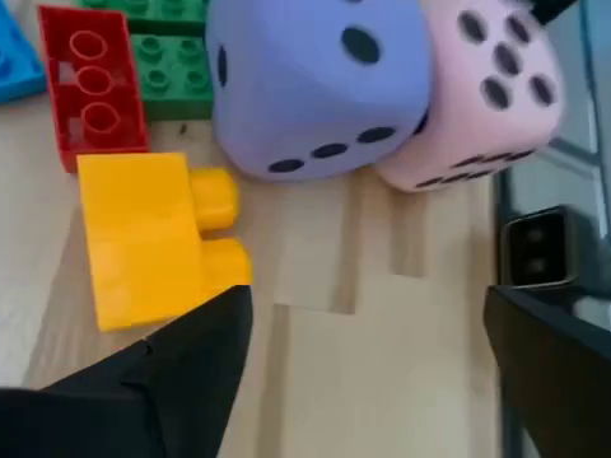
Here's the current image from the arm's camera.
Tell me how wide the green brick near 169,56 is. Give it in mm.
I'd put it at 30 mm.
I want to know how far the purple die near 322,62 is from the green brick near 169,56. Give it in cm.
I'd say 8.1 cm.
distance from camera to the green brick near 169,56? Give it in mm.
185 mm.
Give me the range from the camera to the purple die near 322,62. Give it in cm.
About 14.9 cm.
